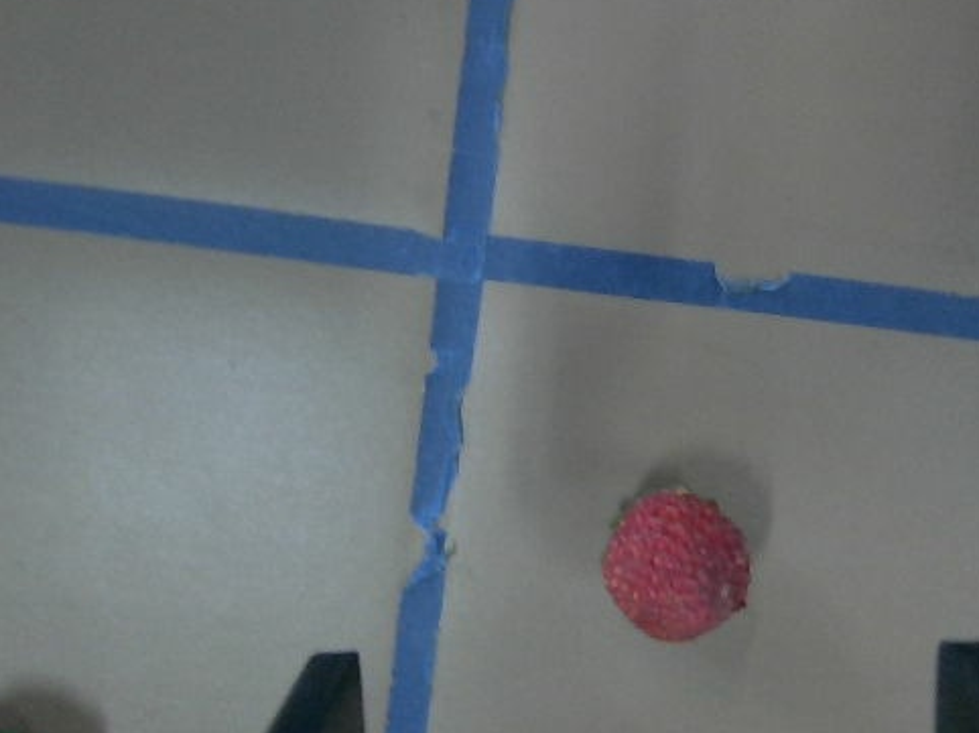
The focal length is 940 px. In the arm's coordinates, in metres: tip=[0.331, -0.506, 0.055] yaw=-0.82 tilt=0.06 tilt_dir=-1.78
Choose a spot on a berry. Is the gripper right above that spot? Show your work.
Berry: pixel (675, 565)
Going straight down, the gripper lands at: (629, 596)
Offset right in the picture: about 0.010 m
Offset up in the picture: about 0.007 m
Picture right, in the arm's axes = (cos(yaw), sin(yaw)) = (cos(-0.82), sin(-0.82)) = (0.682, -0.731)
Picture up, in the arm's axes = (-sin(yaw), cos(yaw)) = (0.731, 0.682)
Move = offset right * picture right + offset up * picture up = 0.010 * (0.682, -0.731) + 0.007 * (0.731, 0.682) = (0.012, -0.003) m
Goal = tip + move = (0.331, -0.506) + (0.012, -0.003) = (0.343, -0.509) m
Distance to move = sqrt(0.012^2 + (-0.003)^2) = 0.012 m
Lined up (within 0.02 m)? 0.012 < 0.02, so yes
